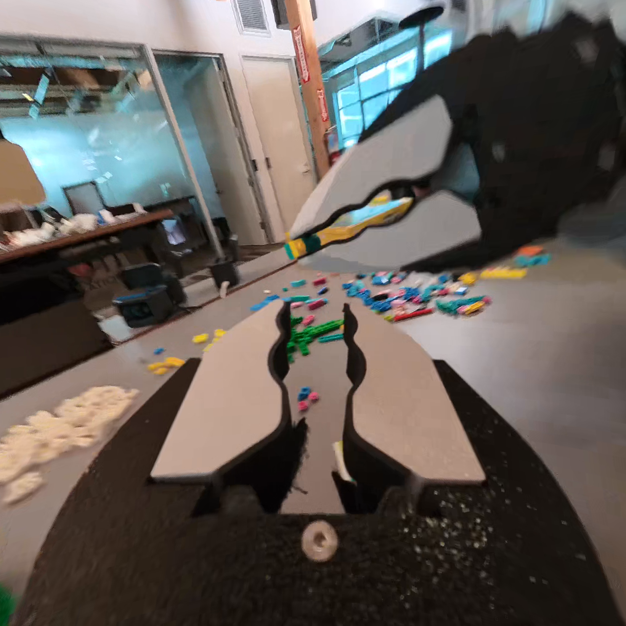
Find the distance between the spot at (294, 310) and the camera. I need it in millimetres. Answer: 445
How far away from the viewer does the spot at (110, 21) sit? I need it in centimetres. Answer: 317.7
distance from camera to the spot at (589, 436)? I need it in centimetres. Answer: 17.6
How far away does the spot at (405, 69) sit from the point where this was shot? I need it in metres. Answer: 4.977
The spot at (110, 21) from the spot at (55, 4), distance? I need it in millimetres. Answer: 432
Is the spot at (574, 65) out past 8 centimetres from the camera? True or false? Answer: True.
